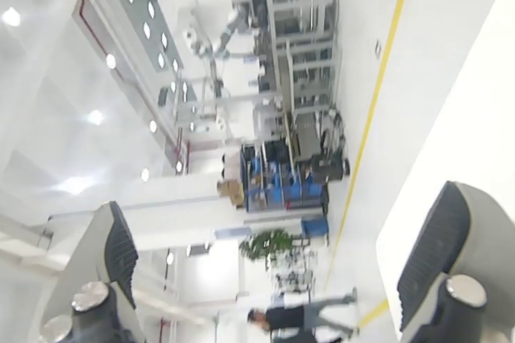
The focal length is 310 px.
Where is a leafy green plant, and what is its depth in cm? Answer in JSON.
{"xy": [260, 244], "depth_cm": 640.7}
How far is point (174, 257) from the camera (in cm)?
757.3
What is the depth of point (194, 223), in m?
6.20
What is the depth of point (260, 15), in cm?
384.5
